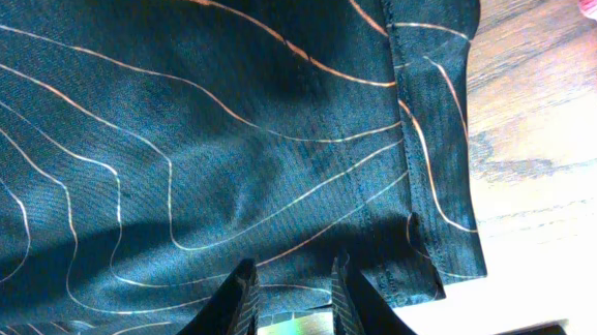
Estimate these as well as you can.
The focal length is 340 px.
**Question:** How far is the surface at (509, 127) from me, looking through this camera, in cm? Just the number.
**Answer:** 10.6

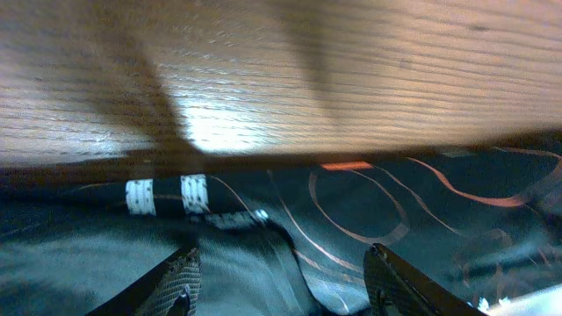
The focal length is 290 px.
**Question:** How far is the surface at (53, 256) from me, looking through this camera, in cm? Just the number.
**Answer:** 10.2

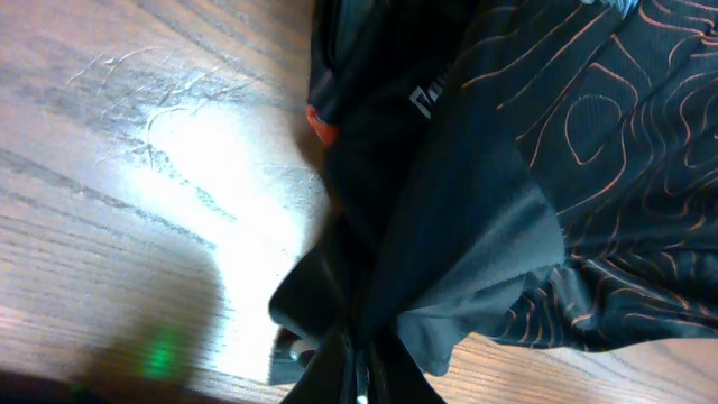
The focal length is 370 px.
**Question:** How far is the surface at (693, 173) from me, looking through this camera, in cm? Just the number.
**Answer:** 22.5

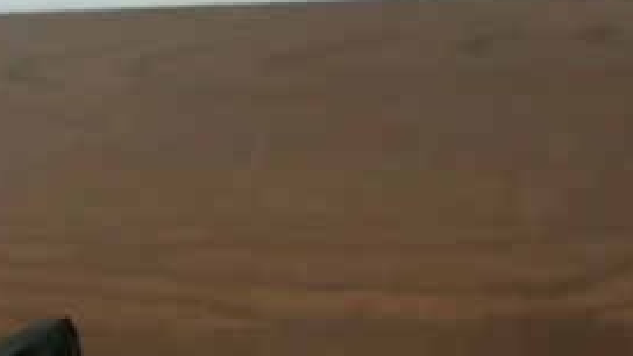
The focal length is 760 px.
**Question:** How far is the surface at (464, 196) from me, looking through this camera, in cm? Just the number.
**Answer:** 38.6

